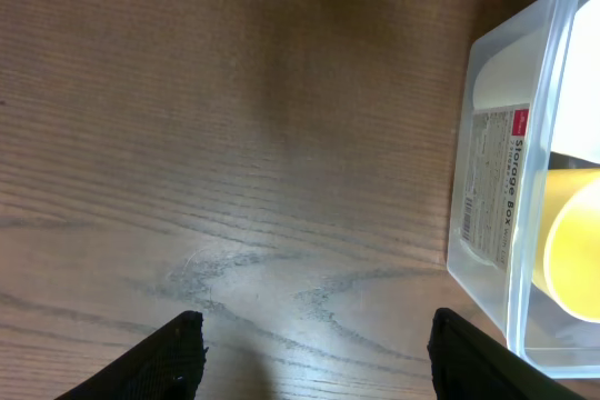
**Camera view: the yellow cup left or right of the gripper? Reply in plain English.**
Relative to the gripper, the yellow cup is on the right.

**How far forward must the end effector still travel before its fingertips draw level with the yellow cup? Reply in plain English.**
For the fingertips to be even with the yellow cup, the arm must advance 96 millimeters.

